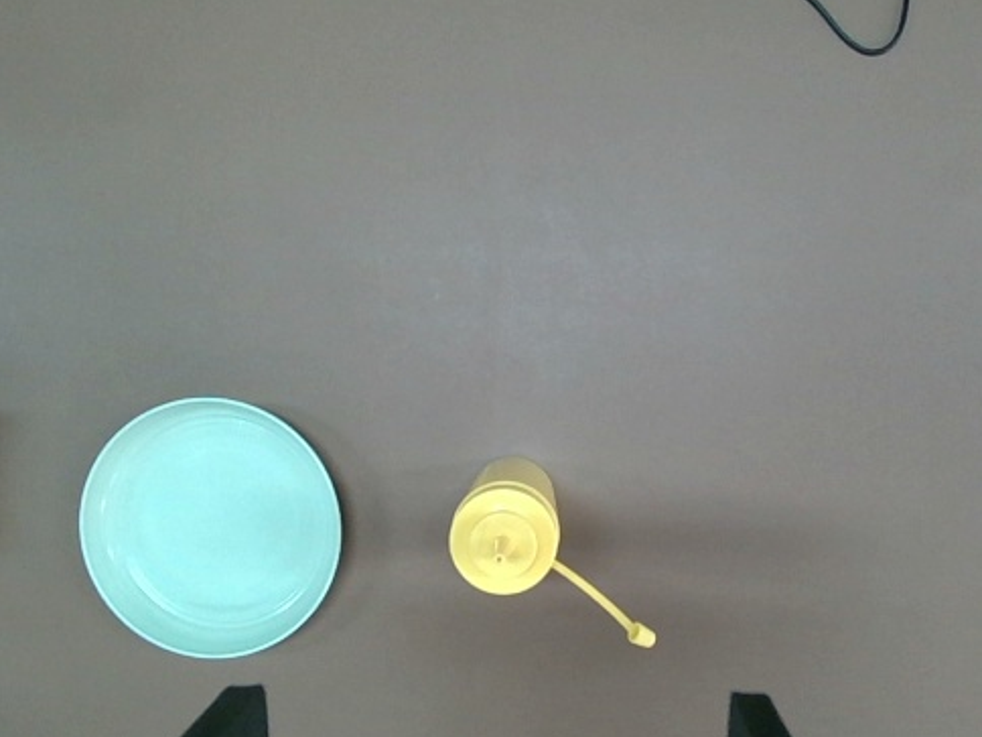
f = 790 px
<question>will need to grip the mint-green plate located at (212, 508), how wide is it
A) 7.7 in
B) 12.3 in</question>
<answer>A) 7.7 in</answer>
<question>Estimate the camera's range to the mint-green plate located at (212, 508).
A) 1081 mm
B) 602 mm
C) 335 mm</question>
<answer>B) 602 mm</answer>
